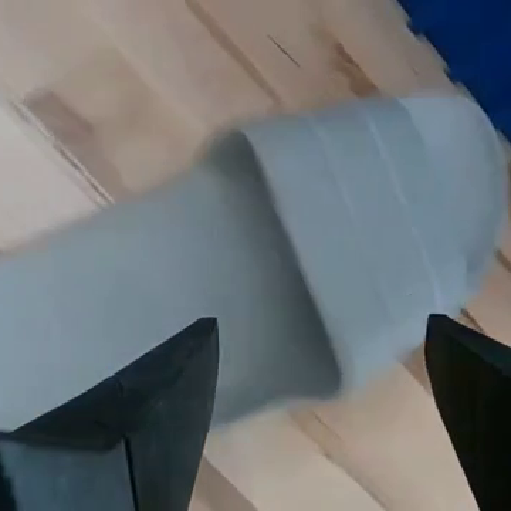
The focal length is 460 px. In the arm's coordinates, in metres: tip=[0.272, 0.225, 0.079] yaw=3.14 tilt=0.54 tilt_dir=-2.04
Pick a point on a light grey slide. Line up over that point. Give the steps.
Light grey slide: at (318, 239)
Spot straight below the gripper: (258, 323)
Error right in the image ≈ 0.015 m
Error up in the image ≈ 0.031 m
Image right, in the arm's axes = (cos(yaw), sin(yaw)) = (cos(3.14), sin(3.14)) = (-1.000, 0.002)
Image up, in the arm's axes = (-sin(yaw), cos(yaw)) = (-0.002, -1.000)
Move = error right · image right + error up · image up = 0.015 · (-1.000, 0.002) + 0.031 · (-0.002, -1.000) = (-0.015, -0.031) m
Target = tip + move = (0.272, 0.225) + (-0.015, -0.031) = (0.257, 0.194) m
Length of the move = √((-0.015)² + (-0.031)²) = 0.034 m
Already lined up (within 0.02 m)? 0.034 ≥ 0.02, so no
